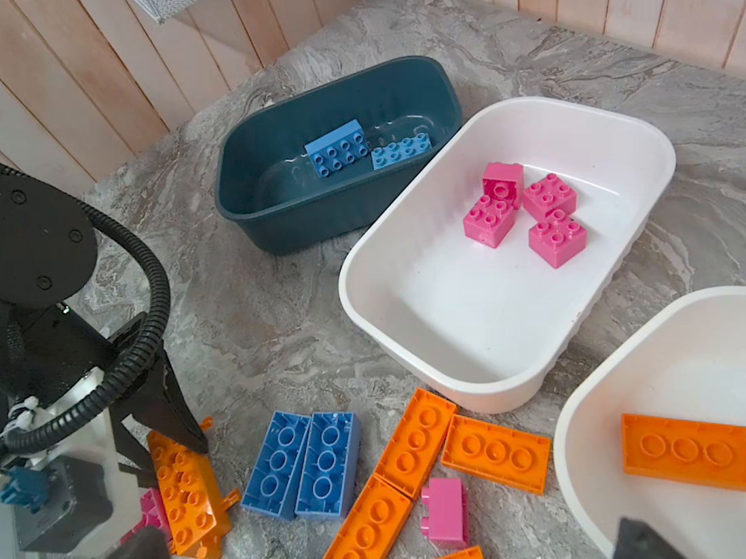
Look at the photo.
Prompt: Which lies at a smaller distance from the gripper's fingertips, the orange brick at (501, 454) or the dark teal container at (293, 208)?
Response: orange brick

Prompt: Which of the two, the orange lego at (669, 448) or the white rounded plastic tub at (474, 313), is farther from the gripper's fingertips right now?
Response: white rounded plastic tub

